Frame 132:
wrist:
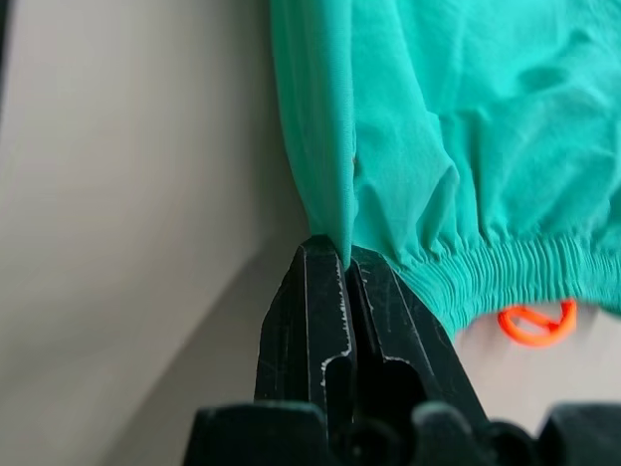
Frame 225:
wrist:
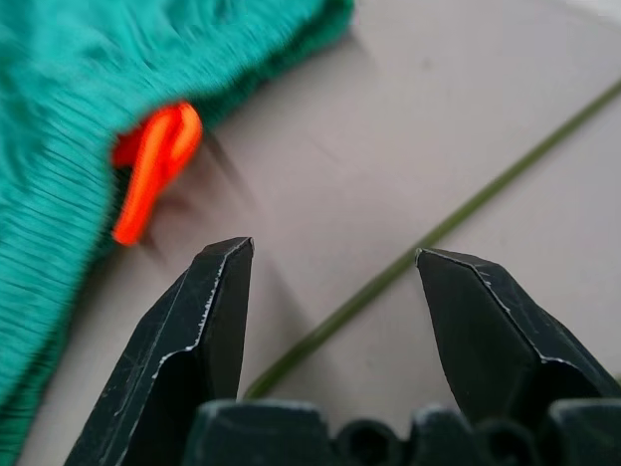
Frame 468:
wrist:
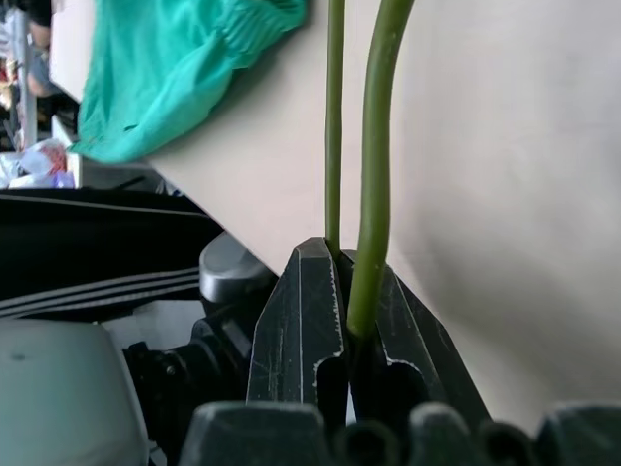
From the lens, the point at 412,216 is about 11.9 cm away.
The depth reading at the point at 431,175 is 11.3 cm.
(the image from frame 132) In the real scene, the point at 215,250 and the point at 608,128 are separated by 13.5 cm, point to point.
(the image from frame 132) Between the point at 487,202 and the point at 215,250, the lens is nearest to the point at 215,250.
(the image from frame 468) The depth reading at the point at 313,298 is 6.8 cm.
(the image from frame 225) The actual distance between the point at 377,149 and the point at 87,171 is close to 10.4 cm.
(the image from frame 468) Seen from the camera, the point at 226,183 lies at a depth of 20.2 cm.
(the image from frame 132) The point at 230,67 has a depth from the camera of 9.8 cm.
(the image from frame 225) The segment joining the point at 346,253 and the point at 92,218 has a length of 8.0 cm.
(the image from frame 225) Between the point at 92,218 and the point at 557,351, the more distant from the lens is the point at 92,218.
